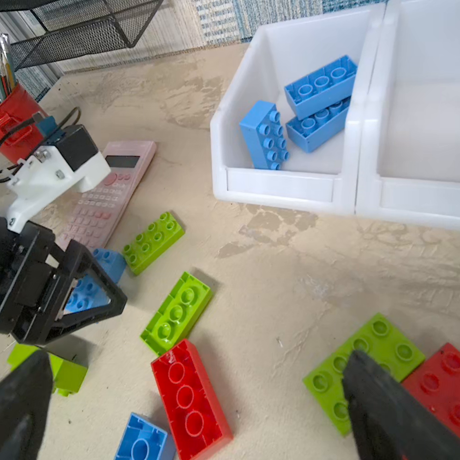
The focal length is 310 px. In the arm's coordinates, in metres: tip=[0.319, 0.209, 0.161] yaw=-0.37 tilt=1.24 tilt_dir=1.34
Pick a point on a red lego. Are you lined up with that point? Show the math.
Red lego: at (199, 426)
Going straight down, the gripper lands at: (286, 440)
Offset right in the picture ≈ -0.050 m
Offset up in the picture ≈ 0.008 m
Picture right, in the arm's axes = (cos(yaw), sin(yaw)) = (cos(-0.37), sin(-0.37)) = (0.932, -0.362)
Picture up, in the arm's axes = (-sin(yaw), cos(yaw)) = (0.362, 0.932)
Move = offset right * picture right + offset up * picture up = -0.050 * (0.932, -0.362) + 0.008 * (0.362, 0.932) = (-0.044, 0.026) m
Goal = tip + move = (0.319, 0.209) + (-0.044, 0.026) = (0.275, 0.235) m
Length of the move = sqrt((-0.044)^2 + 0.026^2) = 0.051 m
Lined up (within 0.02 m)? 0.051 >= 0.02, so no
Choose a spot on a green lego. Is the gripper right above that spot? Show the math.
Green lego: at (171, 324)
Going straight down, the gripper lands at: (286, 440)
Offset right in the picture ≈ -0.077 m
Offset up in the picture ≈ 0.077 m
Picture right, in the arm's axes = (cos(yaw), sin(yaw)) = (cos(-0.37), sin(-0.37)) = (0.932, -0.362)
Picture up, in the arm's axes = (-sin(yaw), cos(yaw)) = (0.362, 0.932)
Move = offset right * picture right + offset up * picture up = -0.077 * (0.932, -0.362) + 0.077 * (0.362, 0.932) = (-0.044, 0.100) m
Goal = tip + move = (0.319, 0.209) + (-0.044, 0.100) = (0.275, 0.309) m
Length of the move = sqrt((-0.044)^2 + 0.100^2) = 0.109 m
Lined up (within 0.02 m)? 0.109 >= 0.02, so no
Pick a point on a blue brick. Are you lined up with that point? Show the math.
Blue brick: at (316, 91)
Going straight down, the gripper lands at: (286, 440)
Offset right in the picture ≈ 0.088 m
Offset up in the picture ≈ 0.246 m
Picture right, in the arm's axes = (cos(yaw), sin(yaw)) = (cos(-0.37), sin(-0.37)) = (0.932, -0.362)
Picture up, in the arm's axes = (-sin(yaw), cos(yaw)) = (0.362, 0.932)
Move = offset right * picture right + offset up * picture up = 0.088 * (0.932, -0.362) + 0.246 * (0.362, 0.932) = (0.171, 0.197) m
Goal = tip + move = (0.319, 0.209) + (0.171, 0.197) = (0.490, 0.406) m
Length of the move = sqrt(0.171^2 + 0.197^2) = 0.261 m
Lined up (within 0.02 m)? 0.261 >= 0.02, so no
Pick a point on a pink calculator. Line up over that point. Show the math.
Pink calculator: at (100, 206)
Going straight down, the gripper lands at: (286, 440)
Offset right in the picture ≈ -0.175 m
Offset up in the picture ≈ 0.222 m
Picture right, in the arm's axes = (cos(yaw), sin(yaw)) = (cos(-0.37), sin(-0.37)) = (0.932, -0.362)
Picture up, in the arm's axes = (-sin(yaw), cos(yaw)) = (0.362, 0.932)
Move = offset right * picture right + offset up * picture up = -0.175 * (0.932, -0.362) + 0.222 * (0.362, 0.932) = (-0.083, 0.270) m
Goal = tip + move = (0.319, 0.209) + (-0.083, 0.270) = (0.236, 0.479) m
Length of the move = sqrt((-0.083)^2 + 0.270^2) = 0.282 m
Lined up before the move (within 0.02 m)? 0.282 >= 0.02, so no
